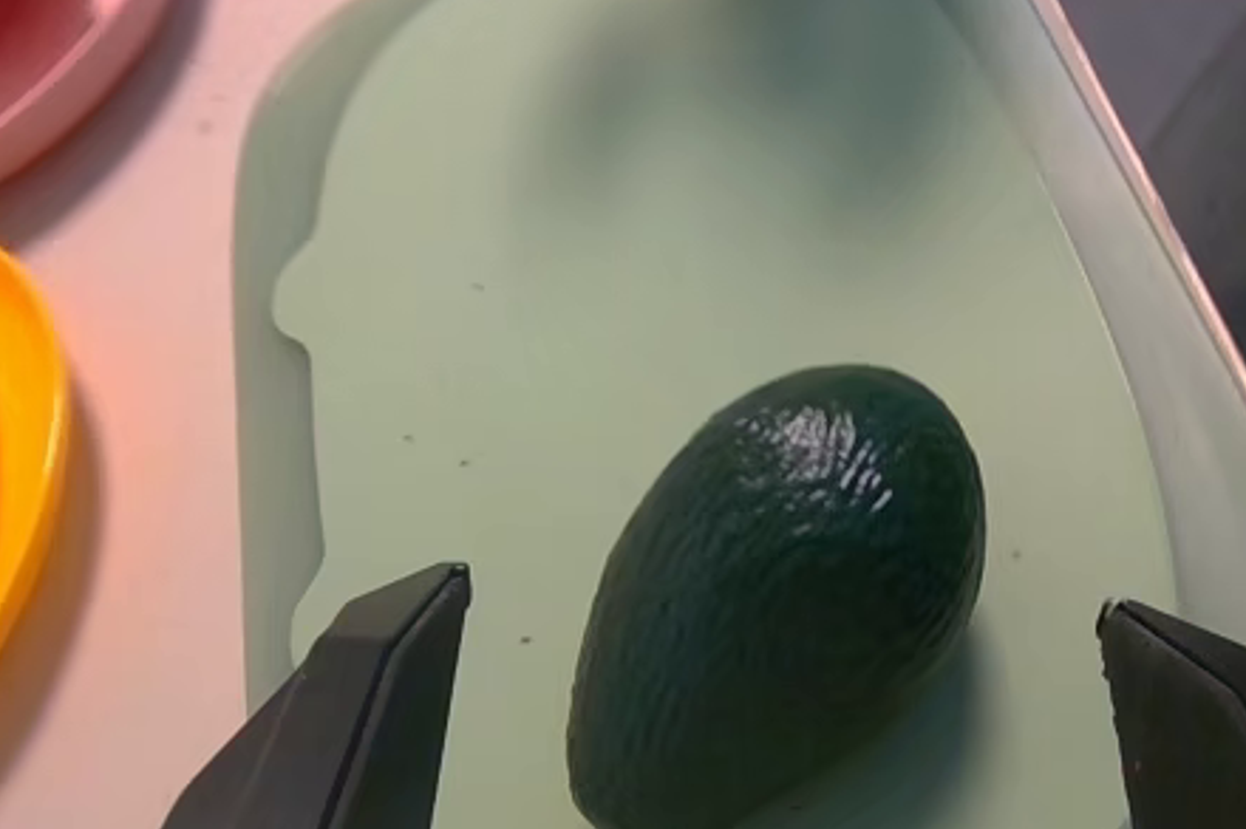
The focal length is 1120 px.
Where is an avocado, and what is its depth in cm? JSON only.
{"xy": [780, 598], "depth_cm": 16.4}
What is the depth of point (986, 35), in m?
0.268
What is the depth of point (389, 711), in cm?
9.6
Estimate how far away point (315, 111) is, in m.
0.324
